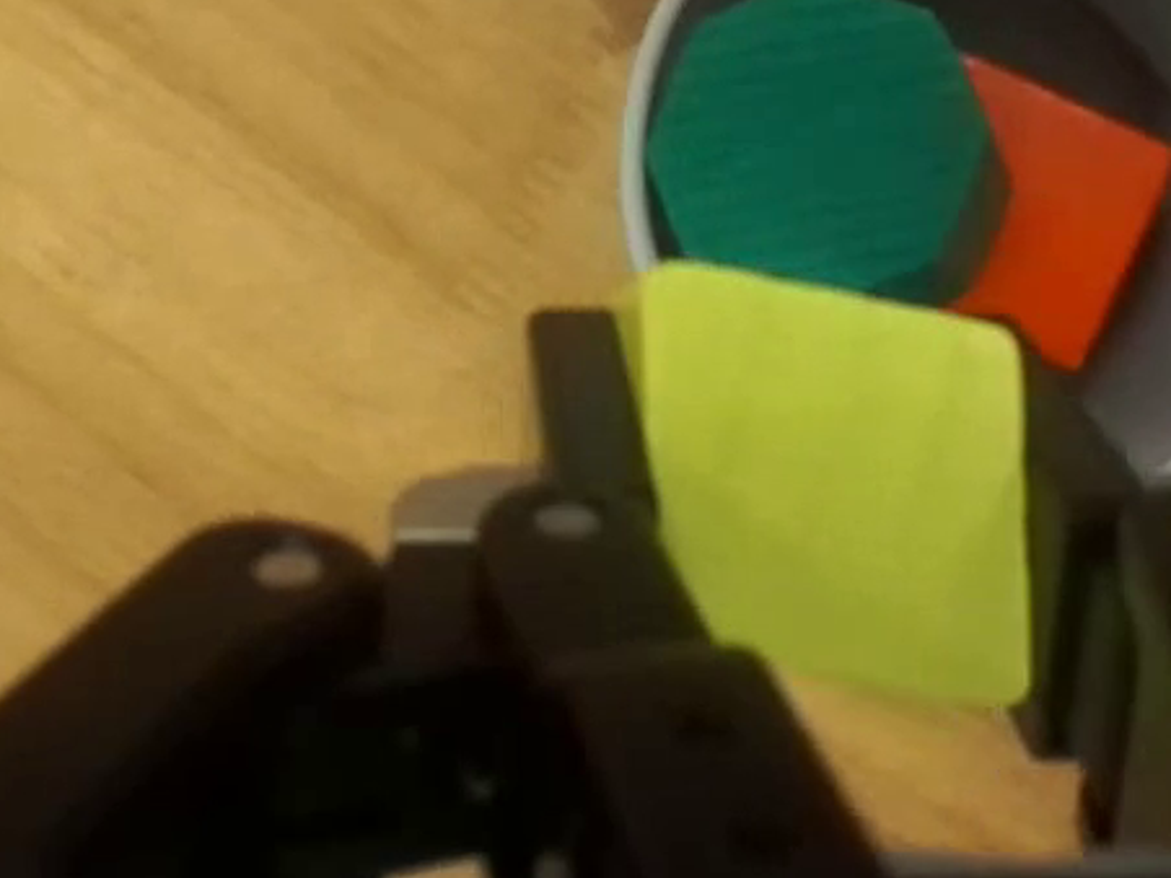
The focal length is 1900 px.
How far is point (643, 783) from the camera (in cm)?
9.3
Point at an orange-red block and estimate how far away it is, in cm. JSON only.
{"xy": [1081, 161], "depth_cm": 24.6}
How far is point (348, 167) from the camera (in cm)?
28.6
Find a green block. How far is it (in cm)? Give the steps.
Location: (827, 180)
Edge pixels: (660, 98), (1000, 167)
Span in pixels = √((1000 − 660)² + (167 − 98)²) = 347 px
Physical span ≈ 4.0 cm
Depth = focal length × physical span ÷ span in pixels = 1900 × 4.0 ÷ 347 = 21.9 cm
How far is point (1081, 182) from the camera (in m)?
0.246
